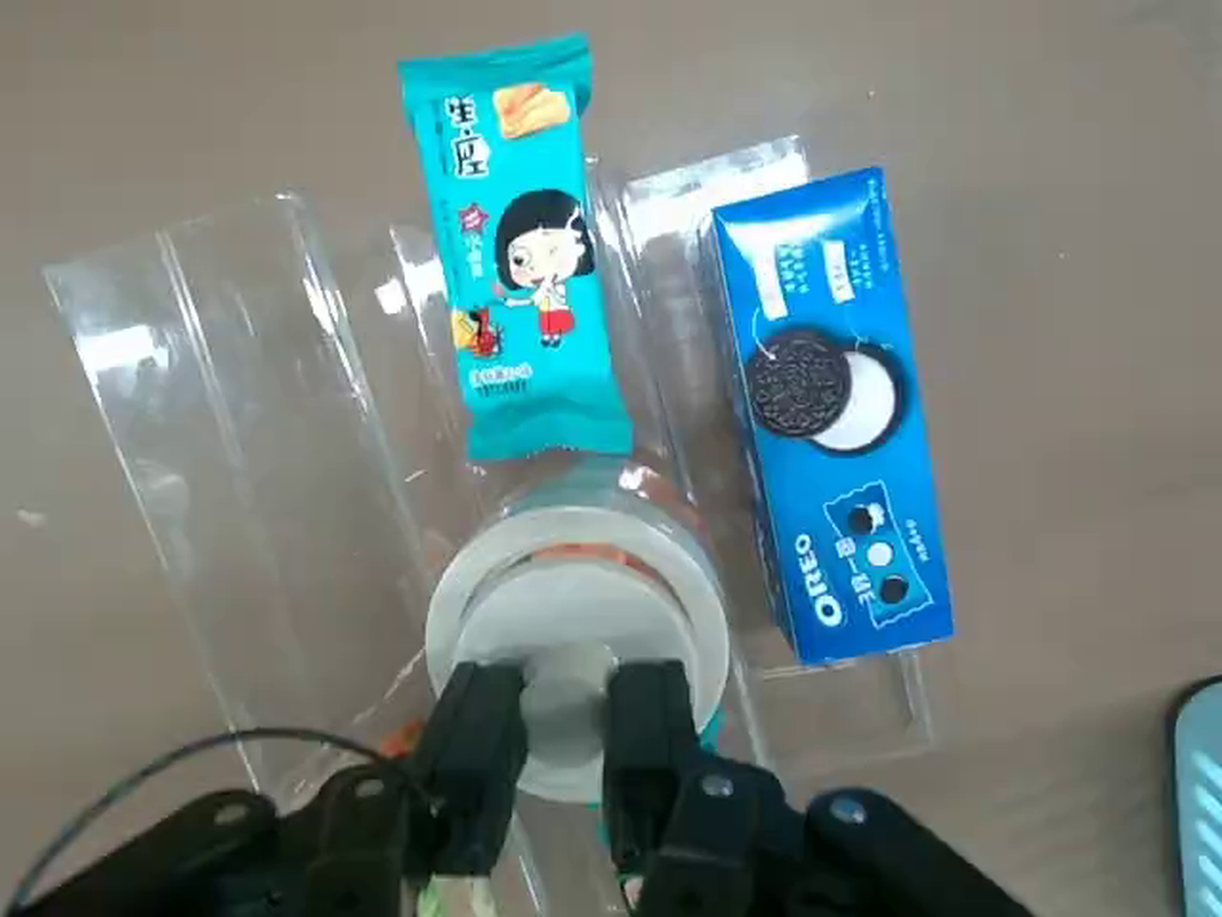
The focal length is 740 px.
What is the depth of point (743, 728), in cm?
38.1
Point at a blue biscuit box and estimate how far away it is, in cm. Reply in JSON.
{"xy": [816, 329], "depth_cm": 26.0}
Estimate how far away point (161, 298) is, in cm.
34.3
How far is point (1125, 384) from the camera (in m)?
0.344
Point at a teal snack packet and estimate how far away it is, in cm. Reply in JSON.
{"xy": [493, 115], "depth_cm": 21.2}
